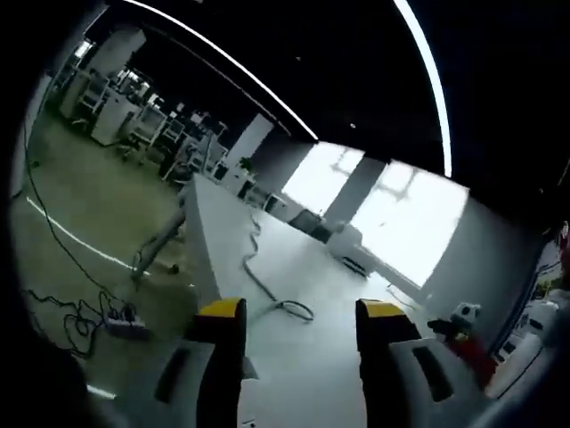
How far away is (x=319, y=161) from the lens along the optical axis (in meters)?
4.576

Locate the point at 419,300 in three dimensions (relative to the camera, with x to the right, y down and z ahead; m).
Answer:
(1.760, 1.242, 2.088)

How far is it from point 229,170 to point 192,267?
2.825 metres

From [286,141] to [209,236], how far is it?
238.74 inches

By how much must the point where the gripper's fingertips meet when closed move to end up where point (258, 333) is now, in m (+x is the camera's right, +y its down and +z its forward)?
(-0.049, 0.109, 0.086)

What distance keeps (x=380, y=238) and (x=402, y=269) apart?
650 mm

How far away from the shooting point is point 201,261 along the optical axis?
1.033 ft

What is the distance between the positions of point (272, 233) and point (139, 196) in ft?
5.894

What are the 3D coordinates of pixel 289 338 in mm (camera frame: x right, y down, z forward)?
(-11, 186, 236)

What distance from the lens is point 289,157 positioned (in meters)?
5.465

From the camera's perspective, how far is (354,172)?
146.35 inches

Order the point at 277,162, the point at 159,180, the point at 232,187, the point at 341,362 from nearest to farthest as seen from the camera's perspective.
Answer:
the point at 341,362 → the point at 159,180 → the point at 232,187 → the point at 277,162

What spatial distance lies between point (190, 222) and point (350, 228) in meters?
1.357

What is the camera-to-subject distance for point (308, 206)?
420.6 centimetres

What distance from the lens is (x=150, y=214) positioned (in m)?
1.462

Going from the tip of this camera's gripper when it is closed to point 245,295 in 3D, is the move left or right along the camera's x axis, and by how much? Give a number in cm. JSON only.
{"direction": "left", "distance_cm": 8.2}

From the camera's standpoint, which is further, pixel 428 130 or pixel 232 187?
pixel 232 187

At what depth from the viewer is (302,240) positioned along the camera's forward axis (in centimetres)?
115.7

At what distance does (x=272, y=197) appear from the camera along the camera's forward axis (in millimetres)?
3751

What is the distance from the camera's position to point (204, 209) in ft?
1.640

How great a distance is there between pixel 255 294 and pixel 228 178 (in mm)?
2935

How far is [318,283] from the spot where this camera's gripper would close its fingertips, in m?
0.482

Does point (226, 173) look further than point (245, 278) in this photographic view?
Yes

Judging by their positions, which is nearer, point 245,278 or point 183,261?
point 245,278

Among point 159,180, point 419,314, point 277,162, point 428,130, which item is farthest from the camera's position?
point 277,162

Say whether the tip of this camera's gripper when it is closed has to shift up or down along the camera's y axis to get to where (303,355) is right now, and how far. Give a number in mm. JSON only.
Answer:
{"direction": "down", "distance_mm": 150}

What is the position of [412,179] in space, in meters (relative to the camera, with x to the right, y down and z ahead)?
(2.041, -0.609, 2.834)
